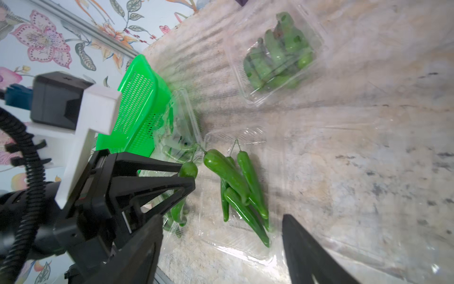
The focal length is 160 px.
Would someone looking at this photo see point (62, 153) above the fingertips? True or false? True.
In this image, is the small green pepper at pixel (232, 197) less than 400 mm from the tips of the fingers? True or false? true
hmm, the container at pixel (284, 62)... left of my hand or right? The container at pixel (284, 62)? right.
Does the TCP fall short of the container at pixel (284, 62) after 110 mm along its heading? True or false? true
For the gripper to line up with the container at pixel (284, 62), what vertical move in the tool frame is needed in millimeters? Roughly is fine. About 73 mm up.
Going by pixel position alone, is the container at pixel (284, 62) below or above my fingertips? In the 2D image, the container at pixel (284, 62) is above the fingertips.
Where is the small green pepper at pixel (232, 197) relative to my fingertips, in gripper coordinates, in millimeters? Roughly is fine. You'd move 16 mm right, 108 mm down and 125 mm forward.
